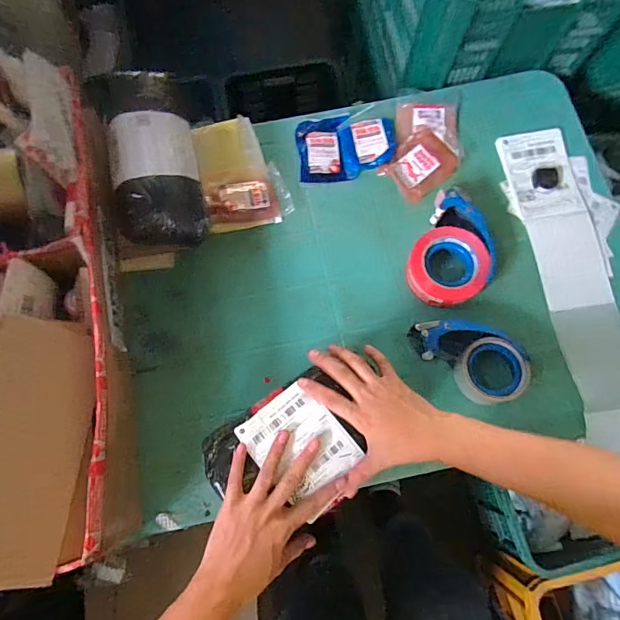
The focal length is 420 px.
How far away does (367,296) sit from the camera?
0.642 m

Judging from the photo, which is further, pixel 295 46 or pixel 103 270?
pixel 295 46

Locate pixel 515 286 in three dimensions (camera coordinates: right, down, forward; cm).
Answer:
(31.3, -3.6, 64.6)

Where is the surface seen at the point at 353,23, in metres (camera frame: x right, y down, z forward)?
(0.102, -0.679, 0.987)

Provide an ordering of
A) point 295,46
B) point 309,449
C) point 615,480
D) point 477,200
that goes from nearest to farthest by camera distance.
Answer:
point 615,480 → point 309,449 → point 477,200 → point 295,46

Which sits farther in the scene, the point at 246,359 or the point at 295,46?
the point at 295,46

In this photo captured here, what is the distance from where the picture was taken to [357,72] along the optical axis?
3.376 ft

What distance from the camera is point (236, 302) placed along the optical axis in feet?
2.124

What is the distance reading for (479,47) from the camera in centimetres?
66.7

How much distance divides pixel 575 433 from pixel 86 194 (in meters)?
0.709

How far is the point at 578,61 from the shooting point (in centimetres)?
72.7

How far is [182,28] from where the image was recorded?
149.9cm

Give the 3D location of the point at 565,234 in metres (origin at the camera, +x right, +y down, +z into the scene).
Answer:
(0.398, -0.119, 0.662)

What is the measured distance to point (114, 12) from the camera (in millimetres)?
1302

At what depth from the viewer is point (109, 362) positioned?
1.573 ft

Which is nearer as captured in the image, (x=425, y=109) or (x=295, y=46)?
(x=425, y=109)

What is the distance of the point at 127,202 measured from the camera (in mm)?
533

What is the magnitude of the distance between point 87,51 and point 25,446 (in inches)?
52.41

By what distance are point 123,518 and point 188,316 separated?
27.7 cm

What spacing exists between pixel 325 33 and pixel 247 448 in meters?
1.741

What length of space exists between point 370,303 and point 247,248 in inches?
8.45

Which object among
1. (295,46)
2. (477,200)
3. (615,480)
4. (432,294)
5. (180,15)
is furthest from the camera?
(295,46)

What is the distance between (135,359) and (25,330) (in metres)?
0.159
